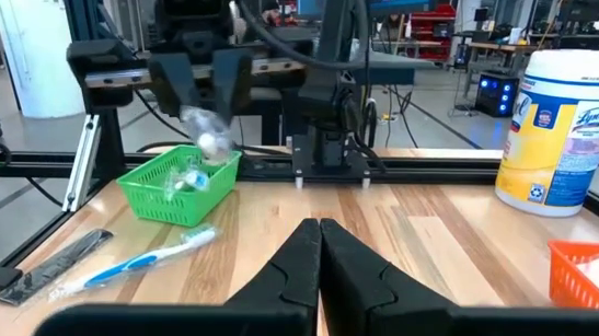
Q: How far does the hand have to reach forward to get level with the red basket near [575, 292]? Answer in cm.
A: Close to 14.9 centimeters.
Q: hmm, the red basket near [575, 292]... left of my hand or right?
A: I'm going with right.
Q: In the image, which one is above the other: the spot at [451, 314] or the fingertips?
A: The fingertips appear above the spot at [451, 314] in the image.
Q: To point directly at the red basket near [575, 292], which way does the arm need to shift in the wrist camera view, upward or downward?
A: Go down to aim at the red basket near [575, 292].
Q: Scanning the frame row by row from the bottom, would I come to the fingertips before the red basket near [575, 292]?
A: No.
